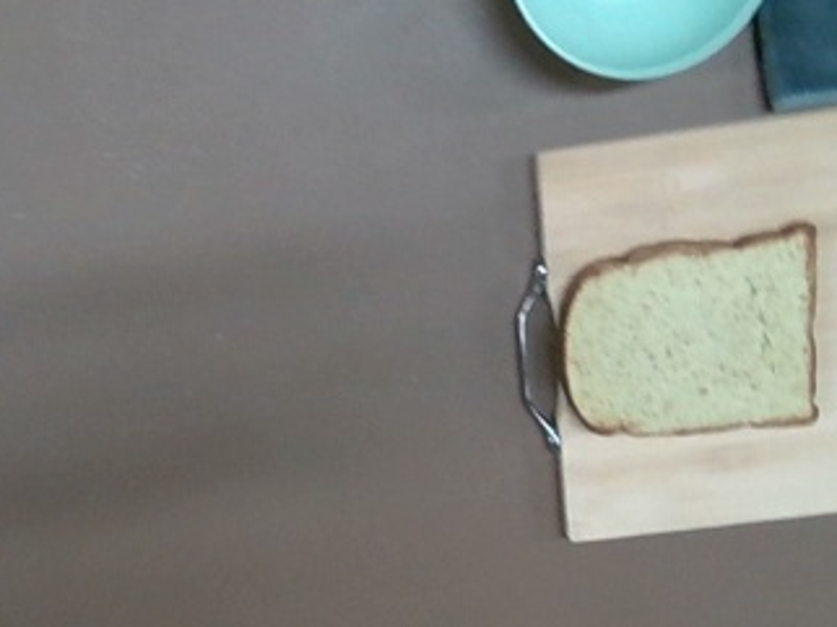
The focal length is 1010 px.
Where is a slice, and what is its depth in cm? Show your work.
Location: (692, 331)
Edges: (565, 341), (811, 323)
Apparent size = √((811 − 565)² + (341 − 323)²) = 247 px
Actual size ≈ 13.5 cm
Distance = focal length × actual size ÷ apparent size = 1010 × 13.5 ÷ 247 = 55.2 cm
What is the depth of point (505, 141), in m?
0.57
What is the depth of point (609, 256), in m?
0.57
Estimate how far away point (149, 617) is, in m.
0.66
